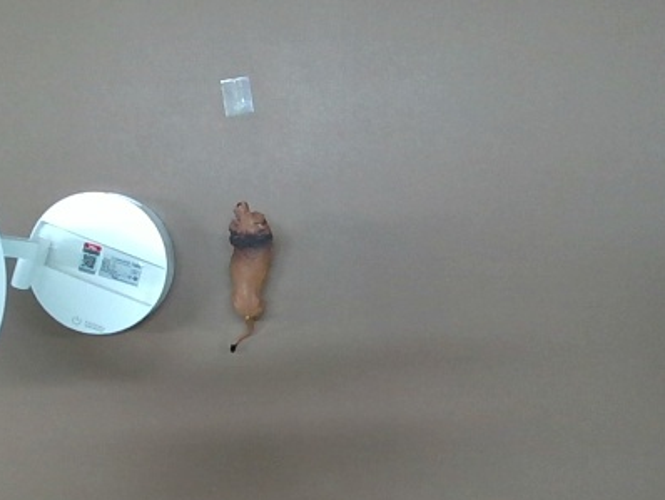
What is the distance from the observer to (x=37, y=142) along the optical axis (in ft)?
1.774

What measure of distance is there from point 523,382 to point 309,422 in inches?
7.48

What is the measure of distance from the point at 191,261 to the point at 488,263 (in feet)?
0.837

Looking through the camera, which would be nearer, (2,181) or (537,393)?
(2,181)

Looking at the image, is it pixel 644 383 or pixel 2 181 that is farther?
pixel 644 383

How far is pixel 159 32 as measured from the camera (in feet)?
1.782

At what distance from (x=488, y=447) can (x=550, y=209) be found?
21.3 centimetres

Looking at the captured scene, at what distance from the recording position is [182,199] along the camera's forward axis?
1.811 feet

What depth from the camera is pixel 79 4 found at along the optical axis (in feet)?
1.763

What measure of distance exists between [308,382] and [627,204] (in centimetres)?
30.8

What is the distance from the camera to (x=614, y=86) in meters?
0.570

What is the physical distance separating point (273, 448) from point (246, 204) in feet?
0.732

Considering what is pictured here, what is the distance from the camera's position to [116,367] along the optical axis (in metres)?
0.555

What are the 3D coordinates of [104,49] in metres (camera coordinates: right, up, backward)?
(-0.193, 0.169, -0.540)

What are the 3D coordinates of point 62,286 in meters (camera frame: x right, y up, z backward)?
(-0.223, -0.030, -0.515)

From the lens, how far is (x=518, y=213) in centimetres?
57.0

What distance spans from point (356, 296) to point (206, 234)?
0.140m

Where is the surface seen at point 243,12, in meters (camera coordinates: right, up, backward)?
(-0.075, 0.196, -0.547)

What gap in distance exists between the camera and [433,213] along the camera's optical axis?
566 mm

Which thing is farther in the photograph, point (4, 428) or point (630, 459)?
point (630, 459)

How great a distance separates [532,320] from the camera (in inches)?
22.65
